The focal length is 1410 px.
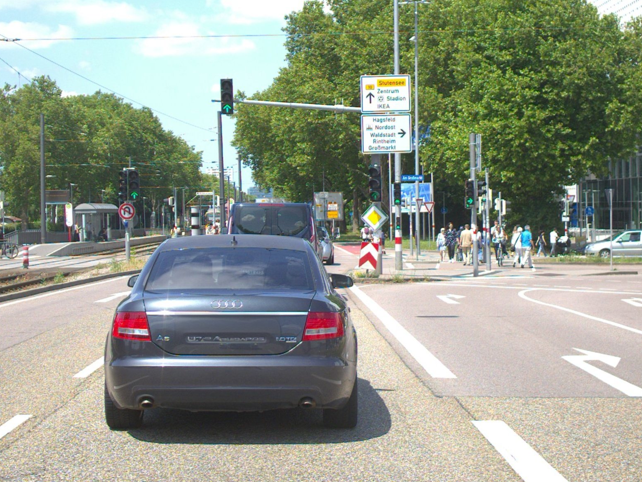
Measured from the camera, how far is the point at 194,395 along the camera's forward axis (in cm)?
919

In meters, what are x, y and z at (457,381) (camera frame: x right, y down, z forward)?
(1.32, 1.35, 13.73)

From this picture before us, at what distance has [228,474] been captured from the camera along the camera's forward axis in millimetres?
8747

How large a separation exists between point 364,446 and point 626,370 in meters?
6.13

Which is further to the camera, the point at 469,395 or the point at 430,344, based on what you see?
the point at 430,344

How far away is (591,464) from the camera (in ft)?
29.8

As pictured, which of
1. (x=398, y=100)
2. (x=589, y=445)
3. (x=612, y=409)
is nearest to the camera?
(x=589, y=445)

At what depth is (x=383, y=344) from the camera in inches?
705

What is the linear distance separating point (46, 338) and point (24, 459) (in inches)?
388

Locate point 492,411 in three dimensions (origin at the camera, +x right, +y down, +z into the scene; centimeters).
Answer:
(140, 138, 1159)

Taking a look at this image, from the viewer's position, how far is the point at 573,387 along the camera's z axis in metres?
13.3

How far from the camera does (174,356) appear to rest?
9.26m

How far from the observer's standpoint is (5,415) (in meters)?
11.1

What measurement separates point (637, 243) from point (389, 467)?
56185 millimetres

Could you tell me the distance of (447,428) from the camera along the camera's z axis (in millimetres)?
10464

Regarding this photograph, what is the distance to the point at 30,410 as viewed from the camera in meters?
11.6

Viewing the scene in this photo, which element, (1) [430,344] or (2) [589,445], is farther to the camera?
(1) [430,344]

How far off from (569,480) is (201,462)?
2.29 m

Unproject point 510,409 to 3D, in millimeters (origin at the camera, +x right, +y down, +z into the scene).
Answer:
(1560, 1377, 11648)

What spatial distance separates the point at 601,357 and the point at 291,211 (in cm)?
1429

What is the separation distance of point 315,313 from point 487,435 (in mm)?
1787

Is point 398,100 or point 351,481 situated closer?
point 351,481

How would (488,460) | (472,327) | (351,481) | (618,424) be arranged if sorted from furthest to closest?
(472,327) → (618,424) → (488,460) → (351,481)
